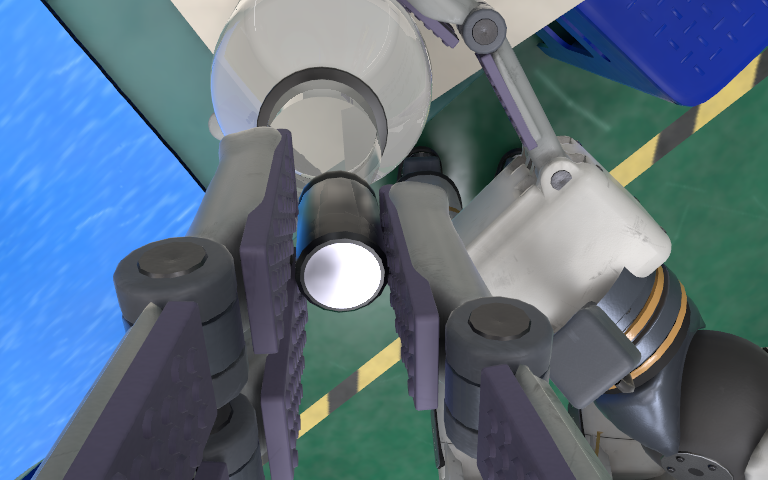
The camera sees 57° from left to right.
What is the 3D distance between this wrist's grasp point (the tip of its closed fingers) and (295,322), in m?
0.013

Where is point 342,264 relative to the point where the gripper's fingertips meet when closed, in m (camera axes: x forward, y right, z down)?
(0.000, 0.000, -0.001)

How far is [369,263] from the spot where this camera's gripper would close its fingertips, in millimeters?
5

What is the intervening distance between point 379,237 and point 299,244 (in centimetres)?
1.5

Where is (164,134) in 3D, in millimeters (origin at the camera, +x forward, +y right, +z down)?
(369, -114, -55)

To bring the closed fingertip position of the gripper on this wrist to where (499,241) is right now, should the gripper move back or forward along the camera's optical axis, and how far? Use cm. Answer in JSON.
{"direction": "forward", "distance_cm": 13.5}

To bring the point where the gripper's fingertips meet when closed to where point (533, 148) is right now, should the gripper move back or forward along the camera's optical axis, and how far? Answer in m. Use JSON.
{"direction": "forward", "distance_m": 0.121}

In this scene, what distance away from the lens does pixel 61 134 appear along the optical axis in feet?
1.180

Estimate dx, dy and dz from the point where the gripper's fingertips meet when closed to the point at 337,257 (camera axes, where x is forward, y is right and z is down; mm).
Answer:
(-1, -1, -2)

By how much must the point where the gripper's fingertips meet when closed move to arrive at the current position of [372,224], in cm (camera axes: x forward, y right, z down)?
(0.6, 0.5, -0.8)

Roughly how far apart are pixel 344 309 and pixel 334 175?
0.106 ft

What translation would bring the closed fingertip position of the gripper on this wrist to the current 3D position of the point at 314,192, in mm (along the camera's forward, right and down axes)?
(17, -7, -15)

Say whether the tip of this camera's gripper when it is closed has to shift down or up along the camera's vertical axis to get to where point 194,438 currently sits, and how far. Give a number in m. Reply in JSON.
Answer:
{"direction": "down", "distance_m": 0.017}

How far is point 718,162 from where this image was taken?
1242 mm

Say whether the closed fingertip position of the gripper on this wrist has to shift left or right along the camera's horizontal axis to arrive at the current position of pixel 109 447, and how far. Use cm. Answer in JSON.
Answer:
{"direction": "left", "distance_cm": 1.7}

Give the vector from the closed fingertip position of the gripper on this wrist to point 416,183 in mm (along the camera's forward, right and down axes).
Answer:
(9, 14, -17)

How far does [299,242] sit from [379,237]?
0.051 ft

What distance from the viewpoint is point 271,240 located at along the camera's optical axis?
101mm

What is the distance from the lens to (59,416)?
44.4cm

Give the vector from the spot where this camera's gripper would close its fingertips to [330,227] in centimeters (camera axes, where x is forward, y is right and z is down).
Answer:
(0.0, -0.2, -0.8)
